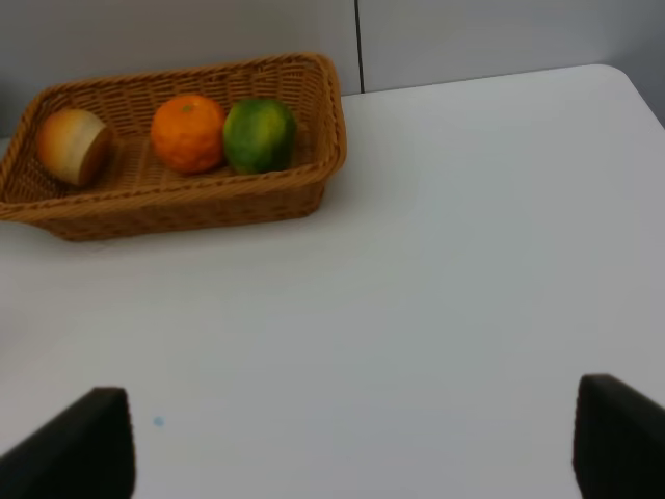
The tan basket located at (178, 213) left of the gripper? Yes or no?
yes

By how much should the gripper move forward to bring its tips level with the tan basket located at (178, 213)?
about 41 centimetres

